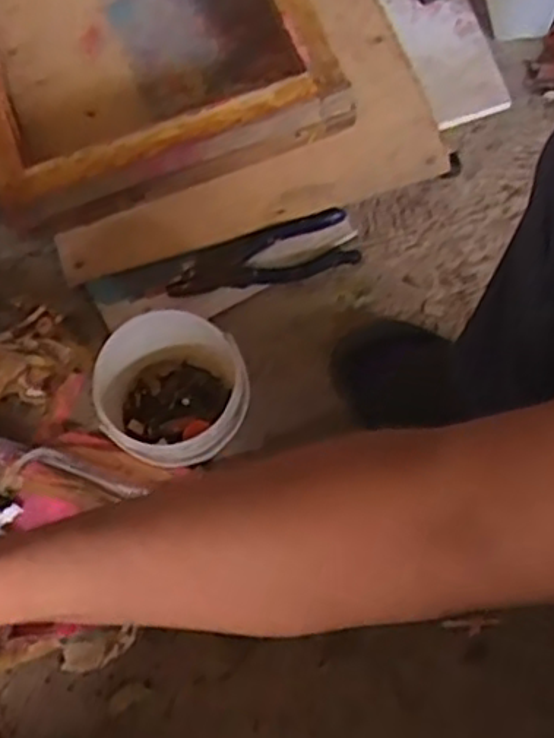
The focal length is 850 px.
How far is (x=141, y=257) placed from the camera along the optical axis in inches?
34.45

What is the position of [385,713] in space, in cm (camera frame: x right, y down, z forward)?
(9.2, 29.5, 72.3)

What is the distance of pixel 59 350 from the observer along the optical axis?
76.6 centimetres

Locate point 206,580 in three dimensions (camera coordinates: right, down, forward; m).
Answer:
(-0.035, 0.105, 0.418)

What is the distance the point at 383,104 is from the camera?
34.90 inches

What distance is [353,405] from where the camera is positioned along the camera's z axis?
79.7cm

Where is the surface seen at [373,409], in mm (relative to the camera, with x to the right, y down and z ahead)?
(89, 38, 783)

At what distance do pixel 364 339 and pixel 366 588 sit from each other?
0.405m

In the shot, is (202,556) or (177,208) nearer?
(202,556)

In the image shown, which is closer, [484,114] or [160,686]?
[160,686]

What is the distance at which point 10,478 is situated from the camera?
73.2 cm

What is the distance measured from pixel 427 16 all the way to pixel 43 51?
1.367 ft

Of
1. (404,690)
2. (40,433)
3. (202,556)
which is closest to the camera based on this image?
(202,556)

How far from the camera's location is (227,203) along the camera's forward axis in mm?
862

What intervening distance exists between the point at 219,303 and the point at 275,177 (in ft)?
0.463

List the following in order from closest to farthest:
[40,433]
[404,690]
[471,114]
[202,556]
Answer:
[202,556]
[404,690]
[40,433]
[471,114]

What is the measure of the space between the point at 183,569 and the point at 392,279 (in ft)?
1.669

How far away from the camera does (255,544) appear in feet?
1.350

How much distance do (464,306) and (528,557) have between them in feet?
1.634

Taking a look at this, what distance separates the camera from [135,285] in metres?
0.846

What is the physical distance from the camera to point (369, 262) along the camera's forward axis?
870 millimetres

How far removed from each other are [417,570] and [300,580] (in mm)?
57

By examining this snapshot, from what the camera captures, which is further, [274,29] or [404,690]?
[274,29]
